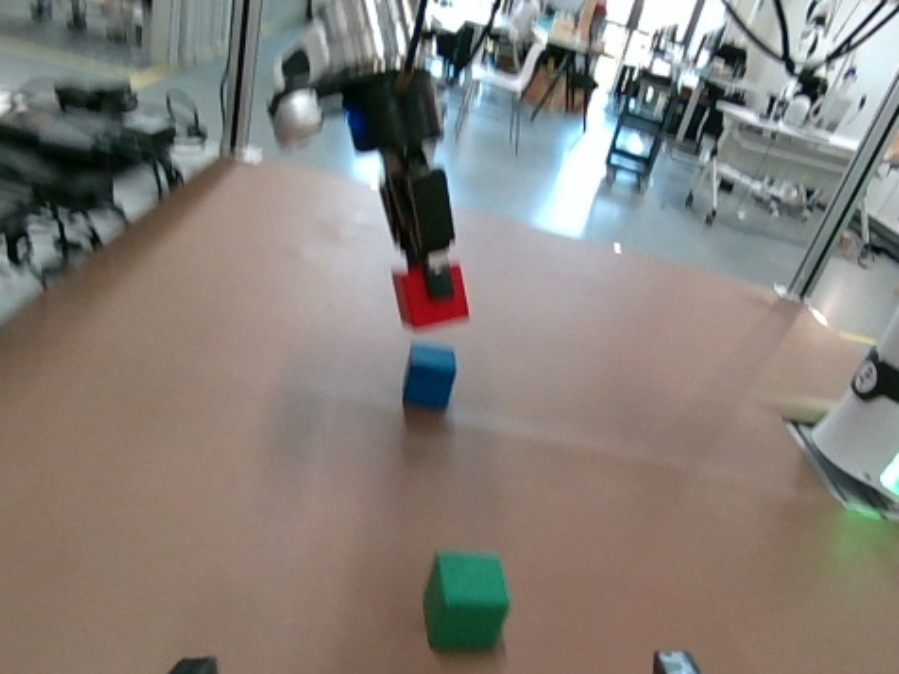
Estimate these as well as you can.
Query: Set the gripper width for the blue cube: how wide is it?
Result: 5.6 cm
